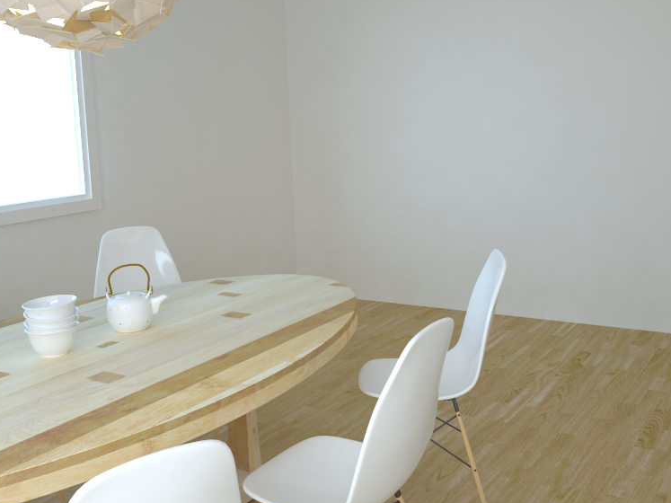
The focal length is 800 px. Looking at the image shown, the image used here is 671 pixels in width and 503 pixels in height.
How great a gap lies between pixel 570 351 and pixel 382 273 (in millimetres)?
1631

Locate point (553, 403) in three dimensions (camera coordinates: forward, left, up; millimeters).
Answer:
(3736, -1011, -703)

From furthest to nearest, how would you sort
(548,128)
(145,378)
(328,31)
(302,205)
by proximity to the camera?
(302,205) > (328,31) > (548,128) > (145,378)

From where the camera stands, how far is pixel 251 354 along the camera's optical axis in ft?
7.38

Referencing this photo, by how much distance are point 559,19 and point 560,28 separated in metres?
0.06

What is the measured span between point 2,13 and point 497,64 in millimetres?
3586

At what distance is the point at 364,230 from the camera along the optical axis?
5.74m

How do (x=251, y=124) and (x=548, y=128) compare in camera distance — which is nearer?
(x=548, y=128)

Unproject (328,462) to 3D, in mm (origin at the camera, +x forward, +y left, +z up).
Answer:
(2186, 20, -567)

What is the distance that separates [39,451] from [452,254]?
4.01m

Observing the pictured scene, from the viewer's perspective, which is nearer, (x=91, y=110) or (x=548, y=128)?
(x=91, y=110)

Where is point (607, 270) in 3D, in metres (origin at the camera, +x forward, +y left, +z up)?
(4.87, -1.66, -0.12)

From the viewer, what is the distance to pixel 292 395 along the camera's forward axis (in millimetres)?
3975

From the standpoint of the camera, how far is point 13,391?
2.03 m

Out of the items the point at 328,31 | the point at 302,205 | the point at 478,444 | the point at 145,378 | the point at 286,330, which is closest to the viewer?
the point at 145,378

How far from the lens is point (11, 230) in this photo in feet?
13.0

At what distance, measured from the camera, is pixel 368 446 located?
1777 mm

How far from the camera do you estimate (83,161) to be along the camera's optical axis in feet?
14.0

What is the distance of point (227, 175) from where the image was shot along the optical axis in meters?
5.35

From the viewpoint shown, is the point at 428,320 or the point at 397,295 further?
the point at 397,295

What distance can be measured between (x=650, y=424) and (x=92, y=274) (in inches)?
116

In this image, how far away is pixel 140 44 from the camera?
181 inches

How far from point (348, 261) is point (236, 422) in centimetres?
299
